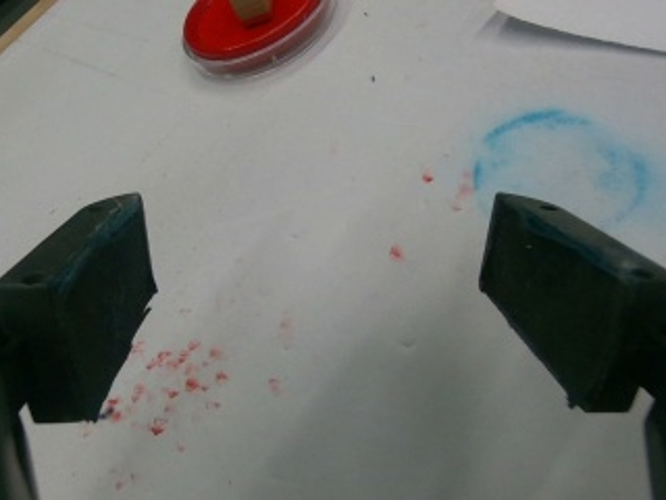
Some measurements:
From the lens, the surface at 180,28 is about 260 mm away.
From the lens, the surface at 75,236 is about 80 mm away.
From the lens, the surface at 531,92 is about 161 mm away.
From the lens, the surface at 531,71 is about 165 mm away.
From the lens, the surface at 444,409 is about 118 mm away.
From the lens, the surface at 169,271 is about 167 mm away.
